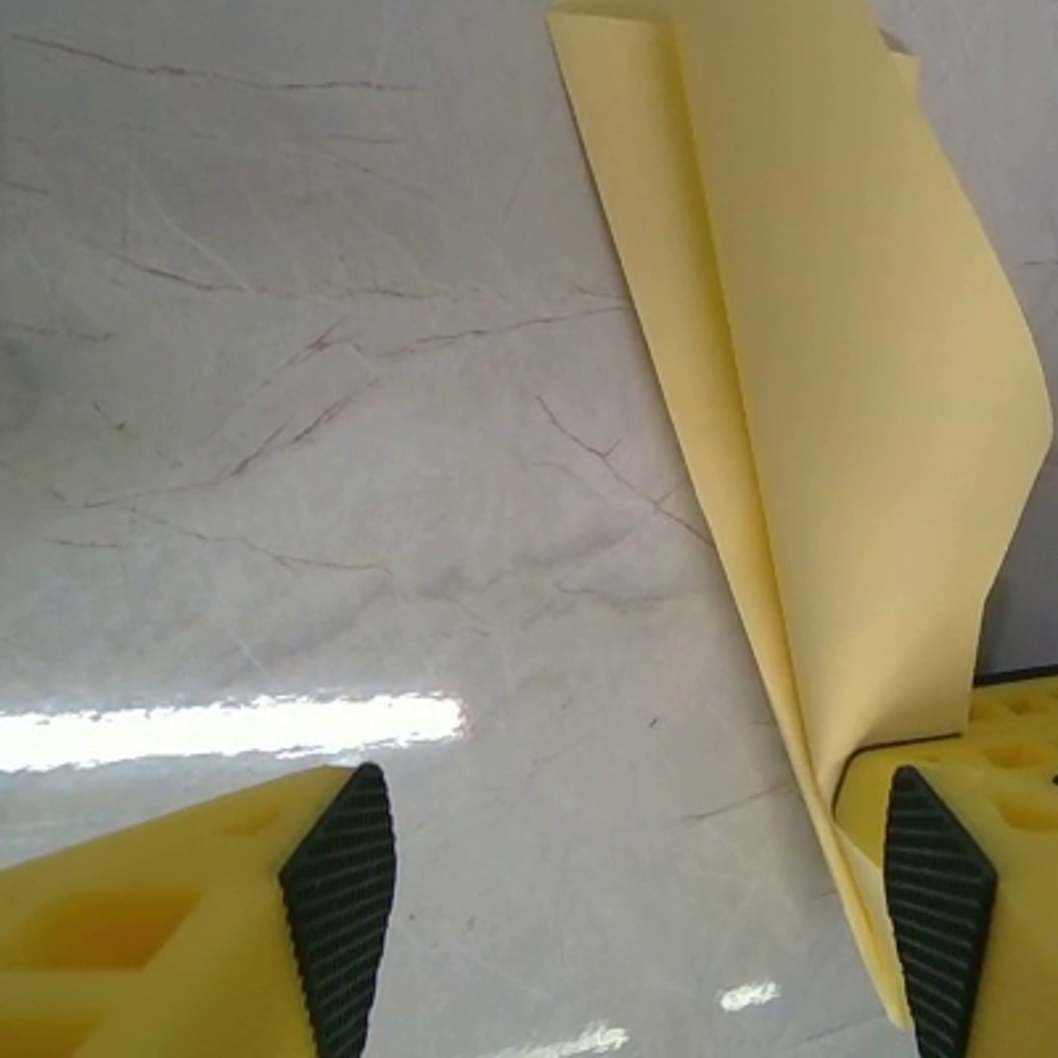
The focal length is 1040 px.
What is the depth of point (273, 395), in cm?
13.1
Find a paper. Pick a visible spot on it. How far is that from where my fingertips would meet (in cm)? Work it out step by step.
Where the fingertips would meet: at (636, 819), depth ~ 9.3 cm
Paper: at (829, 310), depth ~ 15.9 cm
Forward = object depth - fingertip depth = 15.9 - 9.3 = 6.6 cm
Right of the fingertips ~ 3.0 cm
Down from the fingertips ~ -5.3 cm
Straight-line distance = sqrt(forward**2 + right**2 + down**2) = sqrt(6.6**2 + 3.0**2 + (-5.3)**2) = 9.0 cm
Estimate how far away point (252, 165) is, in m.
0.12
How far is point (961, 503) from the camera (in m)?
0.17
